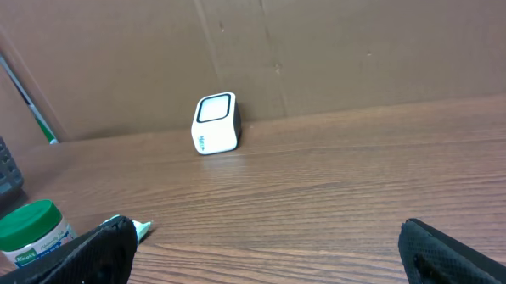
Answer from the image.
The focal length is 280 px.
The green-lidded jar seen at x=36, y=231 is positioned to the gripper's left.
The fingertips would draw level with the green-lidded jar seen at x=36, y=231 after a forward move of 0.175 m.
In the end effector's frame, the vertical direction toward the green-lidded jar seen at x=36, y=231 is down.
